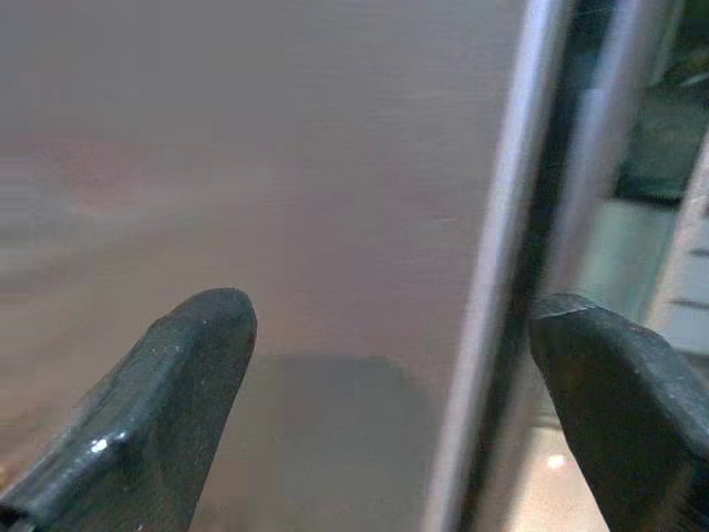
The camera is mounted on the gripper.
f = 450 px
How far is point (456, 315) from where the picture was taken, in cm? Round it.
18
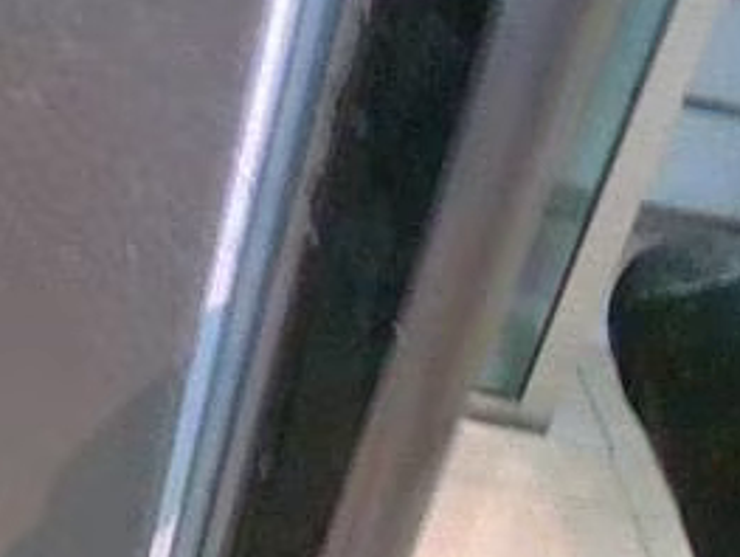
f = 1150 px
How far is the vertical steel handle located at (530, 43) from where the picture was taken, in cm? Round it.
12
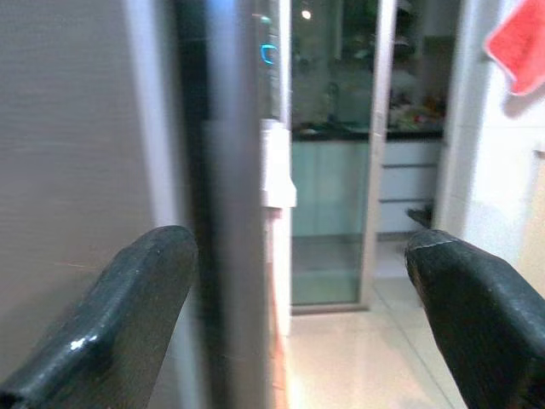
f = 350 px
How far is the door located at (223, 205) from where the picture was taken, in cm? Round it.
13
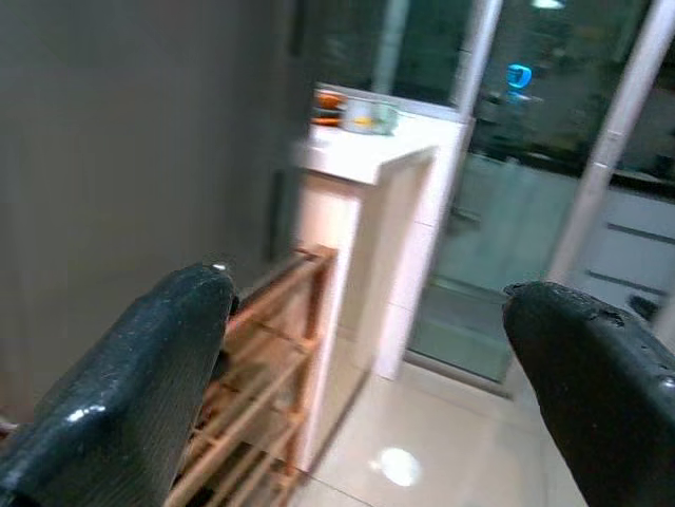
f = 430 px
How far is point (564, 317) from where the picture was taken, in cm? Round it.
8
